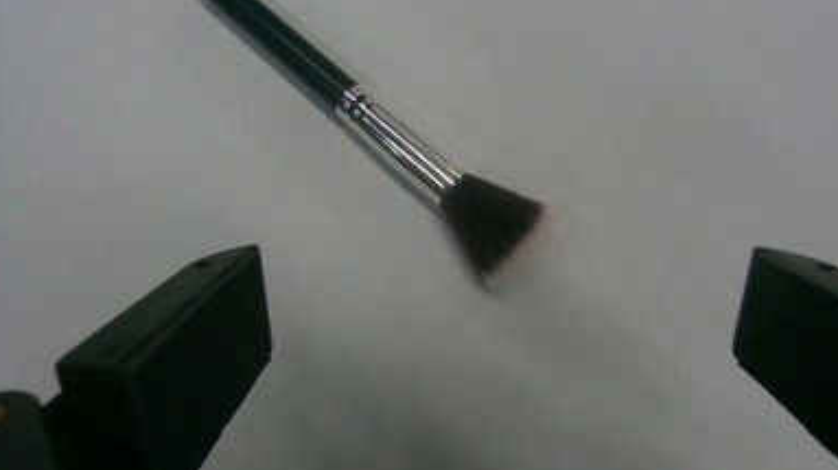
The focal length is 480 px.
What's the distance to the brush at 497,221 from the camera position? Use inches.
~5.4in
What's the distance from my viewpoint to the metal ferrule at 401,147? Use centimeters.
~14.9cm
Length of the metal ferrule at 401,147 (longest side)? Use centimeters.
~4.5cm
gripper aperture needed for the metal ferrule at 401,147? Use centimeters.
~1.1cm
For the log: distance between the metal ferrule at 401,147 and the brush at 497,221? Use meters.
~0.040m
